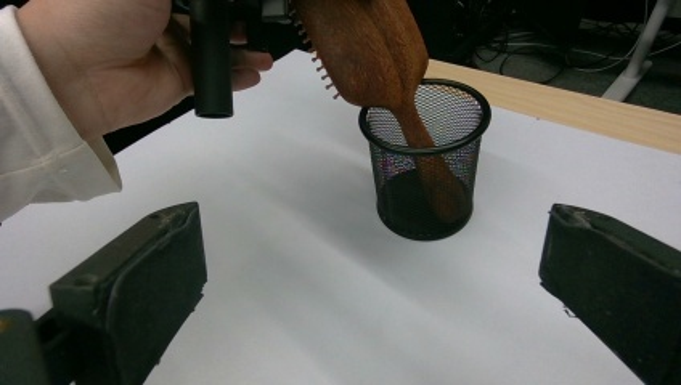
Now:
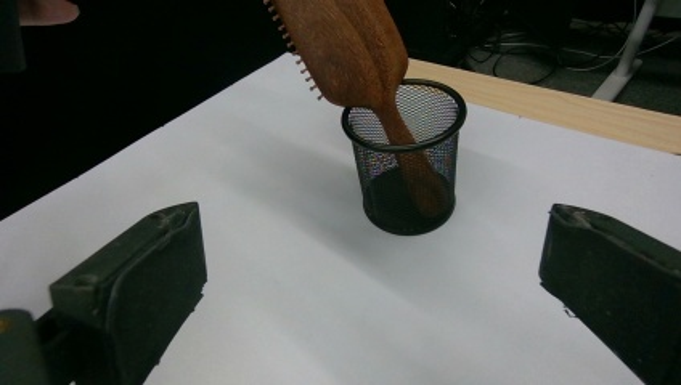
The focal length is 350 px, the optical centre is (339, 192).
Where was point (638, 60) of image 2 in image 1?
[648, 61]
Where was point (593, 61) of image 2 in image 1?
[602, 62]
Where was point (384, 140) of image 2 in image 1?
[403, 142]
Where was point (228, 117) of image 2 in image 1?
[236, 115]
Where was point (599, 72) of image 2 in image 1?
[608, 74]
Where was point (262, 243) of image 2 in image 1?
[272, 245]
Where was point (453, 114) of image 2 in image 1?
[475, 116]
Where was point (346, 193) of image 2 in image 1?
[358, 195]
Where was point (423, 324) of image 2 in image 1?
[441, 334]
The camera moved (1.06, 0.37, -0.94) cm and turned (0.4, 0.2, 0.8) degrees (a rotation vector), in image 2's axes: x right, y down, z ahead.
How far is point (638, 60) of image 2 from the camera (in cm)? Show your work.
Same point in image 1: (648, 61)
Lens distortion: small
Corrected for the turn = (648, 61) rotated by (-0.4, -0.2, -0.8) degrees = (643, 60)
Parallax in x = 643 − 638 = 5 px, too small to triangulate
Depth ≈ 142.1 cm
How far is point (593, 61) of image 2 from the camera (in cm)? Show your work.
Same point in image 1: (602, 62)
Lens distortion: small
Corrected for the turn = (602, 62) rotated by (-0.4, -0.2, -0.8) degrees = (598, 61)
Parallax in x = 598 − 593 = 5 px, too small to triangulate
Depth ≈ 150.9 cm
